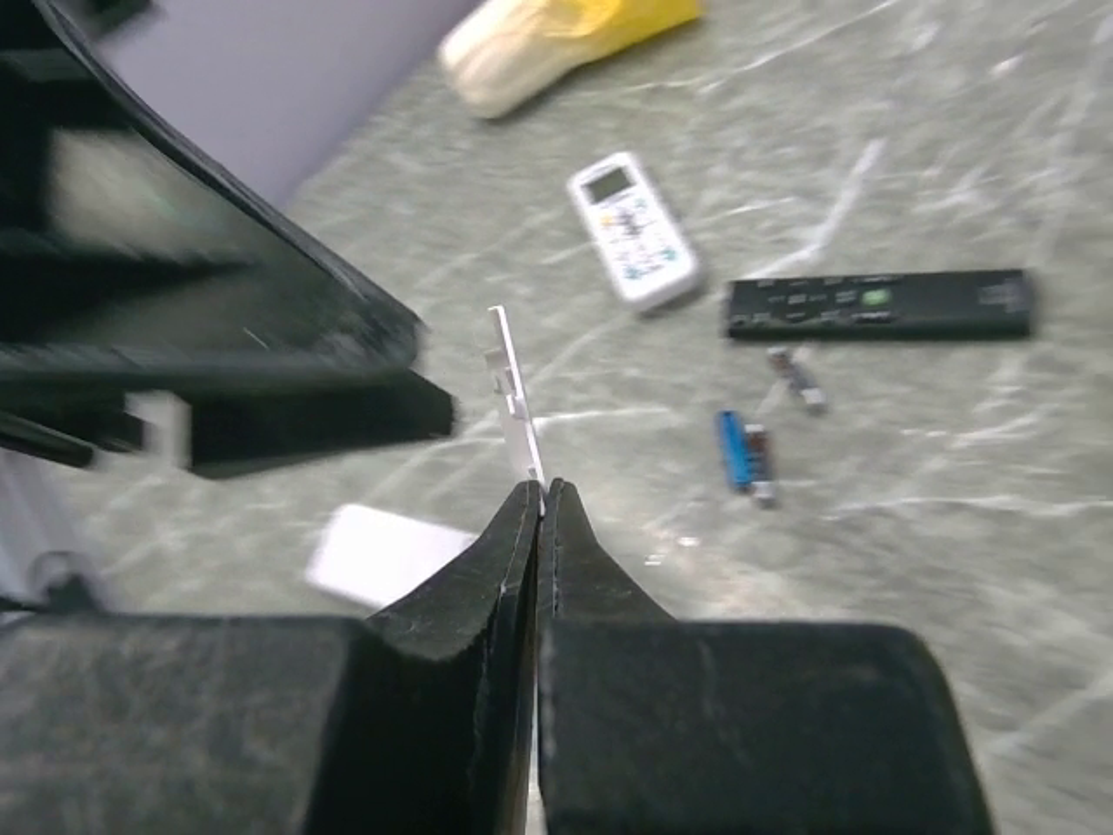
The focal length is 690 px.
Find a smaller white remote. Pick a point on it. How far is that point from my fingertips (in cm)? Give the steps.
Where the fingertips would meet: at (544, 498), depth ~ 14.9 cm
Smaller white remote: at (635, 228), depth ~ 43.4 cm
Forward = object depth - fingertip depth = 43.4 - 14.9 = 28.5 cm
Right of the fingertips ~ 4.7 cm
Down from the fingertips ~ -13.6 cm
Total distance = sqrt(forward**2 + right**2 + down**2) = sqrt(28.5**2 + 4.7**2 + (-13.6)**2) = 31.9 cm
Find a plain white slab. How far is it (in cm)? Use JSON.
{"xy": [386, 554], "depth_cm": 38.8}
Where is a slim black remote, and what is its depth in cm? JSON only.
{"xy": [879, 301], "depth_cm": 35.7}
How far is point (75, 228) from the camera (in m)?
0.126
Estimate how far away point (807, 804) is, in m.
0.028
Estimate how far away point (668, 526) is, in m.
0.355
